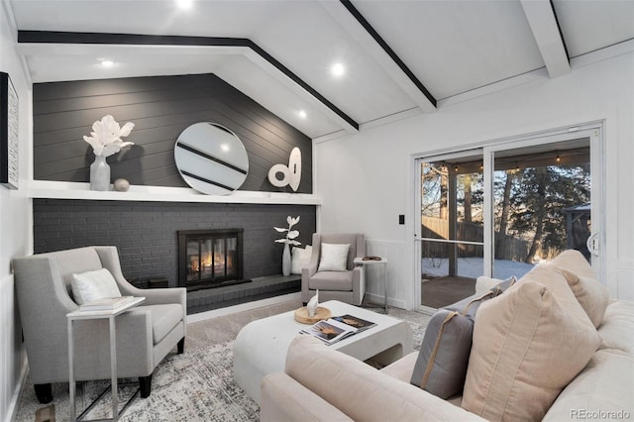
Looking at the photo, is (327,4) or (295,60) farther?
(295,60)

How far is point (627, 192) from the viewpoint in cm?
245

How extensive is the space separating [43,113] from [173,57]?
4.49ft

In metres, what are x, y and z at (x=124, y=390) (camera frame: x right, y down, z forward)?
(-1.30, 1.21, 2.17)

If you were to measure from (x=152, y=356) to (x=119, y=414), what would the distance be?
34 cm

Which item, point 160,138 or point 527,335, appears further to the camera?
point 160,138

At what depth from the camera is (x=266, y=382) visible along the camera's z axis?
1.10 m

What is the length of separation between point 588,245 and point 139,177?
4.46 m

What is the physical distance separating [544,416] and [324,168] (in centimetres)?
440

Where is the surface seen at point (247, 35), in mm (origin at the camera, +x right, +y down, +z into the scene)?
(-730, -1839, 3371)

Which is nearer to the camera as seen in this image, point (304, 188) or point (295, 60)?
point (295, 60)

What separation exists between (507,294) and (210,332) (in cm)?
296

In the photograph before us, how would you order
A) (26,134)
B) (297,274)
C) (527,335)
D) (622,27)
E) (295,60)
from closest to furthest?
1. (527,335)
2. (622,27)
3. (26,134)
4. (295,60)
5. (297,274)

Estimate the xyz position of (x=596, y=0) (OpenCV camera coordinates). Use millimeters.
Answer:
(1931, -1453, 2225)

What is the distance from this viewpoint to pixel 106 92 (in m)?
3.50

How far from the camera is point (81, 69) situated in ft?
10.3

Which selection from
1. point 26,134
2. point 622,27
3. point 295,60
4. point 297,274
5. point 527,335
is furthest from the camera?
point 297,274

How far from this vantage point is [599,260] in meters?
2.62

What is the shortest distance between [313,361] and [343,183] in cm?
381

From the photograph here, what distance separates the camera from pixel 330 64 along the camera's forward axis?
11.6 feet

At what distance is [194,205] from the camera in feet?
13.4

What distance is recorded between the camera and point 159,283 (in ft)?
11.3

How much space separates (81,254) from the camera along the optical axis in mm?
2506
